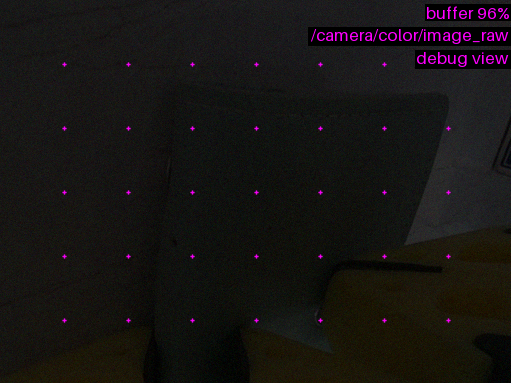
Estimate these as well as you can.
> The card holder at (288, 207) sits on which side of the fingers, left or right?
right
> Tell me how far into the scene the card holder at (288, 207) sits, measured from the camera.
80 mm
